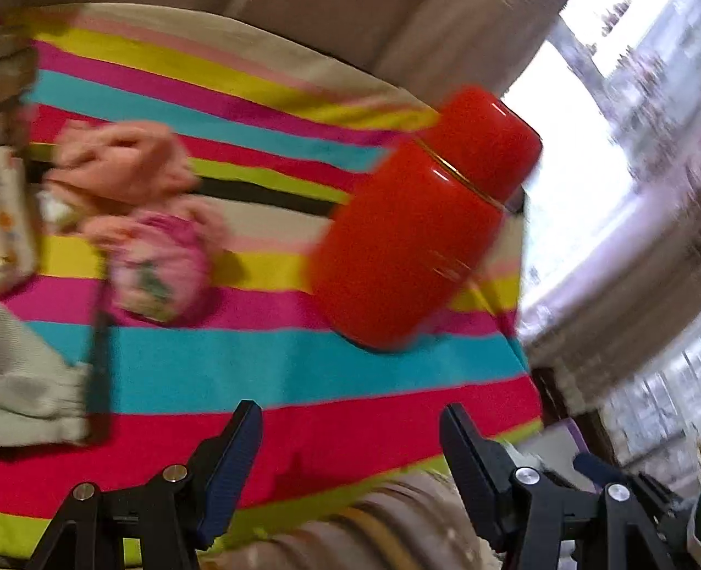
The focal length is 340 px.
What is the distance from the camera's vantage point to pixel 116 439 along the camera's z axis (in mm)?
150

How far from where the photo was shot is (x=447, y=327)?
392 millimetres

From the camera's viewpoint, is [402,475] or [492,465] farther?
[402,475]

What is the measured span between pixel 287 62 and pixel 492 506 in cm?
61.0

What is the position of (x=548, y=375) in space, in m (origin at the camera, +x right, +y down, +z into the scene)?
(1.155, 0.503, 1.688)

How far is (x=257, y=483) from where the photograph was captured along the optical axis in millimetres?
179

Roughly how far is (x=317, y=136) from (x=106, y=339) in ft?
1.580

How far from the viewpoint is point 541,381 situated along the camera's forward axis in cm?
170.9

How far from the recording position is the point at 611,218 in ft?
3.194

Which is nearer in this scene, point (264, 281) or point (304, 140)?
point (264, 281)

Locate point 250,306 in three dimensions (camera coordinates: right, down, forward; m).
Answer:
(-0.081, 0.017, 0.271)

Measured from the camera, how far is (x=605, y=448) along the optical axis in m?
1.473

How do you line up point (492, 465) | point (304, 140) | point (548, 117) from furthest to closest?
point (548, 117) > point (304, 140) > point (492, 465)

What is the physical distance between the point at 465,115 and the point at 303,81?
1.342 feet

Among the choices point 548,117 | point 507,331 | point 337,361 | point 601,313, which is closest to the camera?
point 337,361

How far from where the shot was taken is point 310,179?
0.479 metres

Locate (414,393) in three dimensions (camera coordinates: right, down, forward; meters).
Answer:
(0.059, 0.098, 0.297)

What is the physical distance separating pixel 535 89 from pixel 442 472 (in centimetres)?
86.7

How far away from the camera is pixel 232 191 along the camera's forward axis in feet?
1.214

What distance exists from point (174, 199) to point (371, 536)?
0.856 ft

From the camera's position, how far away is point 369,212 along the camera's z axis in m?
0.260

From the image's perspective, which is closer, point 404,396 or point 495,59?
point 404,396

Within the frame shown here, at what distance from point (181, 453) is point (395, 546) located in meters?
0.134
